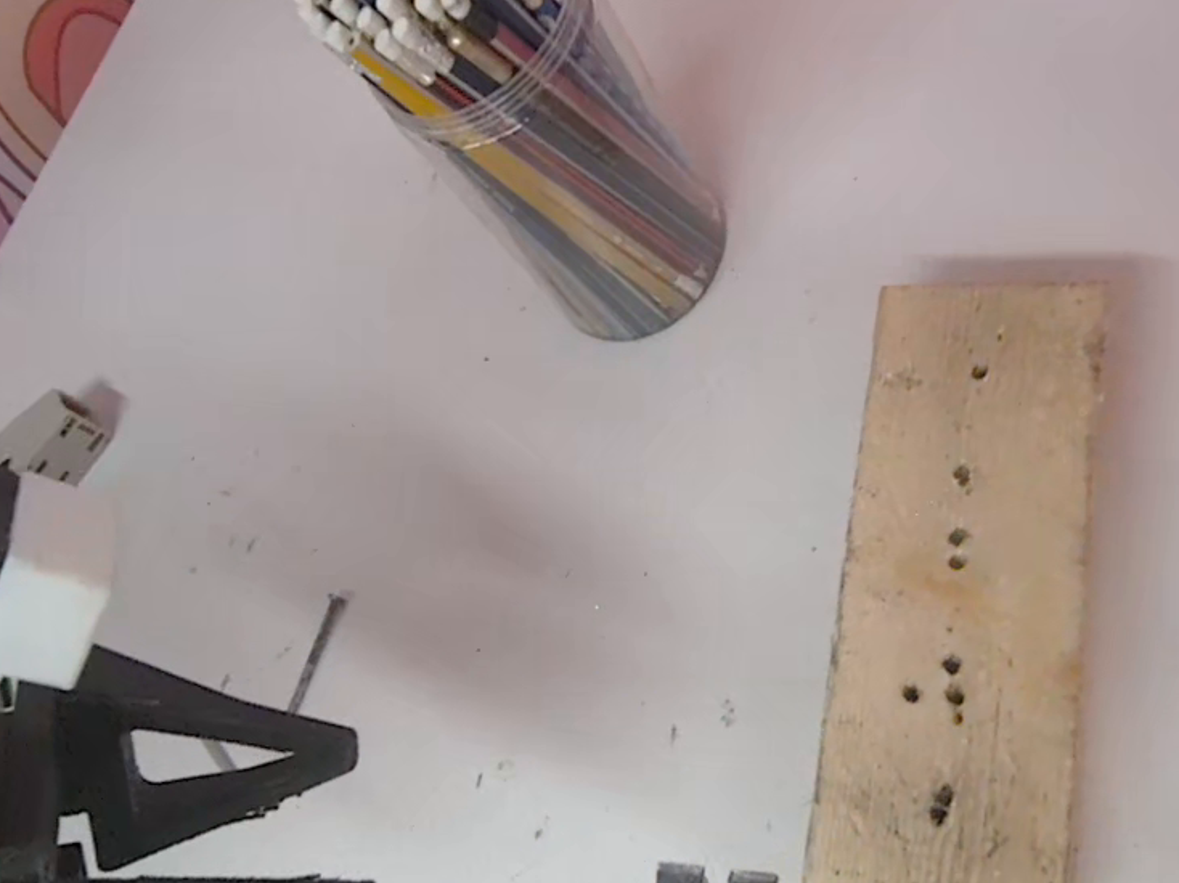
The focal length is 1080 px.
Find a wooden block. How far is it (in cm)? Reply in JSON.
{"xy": [945, 787], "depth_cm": 33.9}
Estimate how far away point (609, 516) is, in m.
0.46
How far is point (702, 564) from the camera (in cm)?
43.5
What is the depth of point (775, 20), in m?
0.51
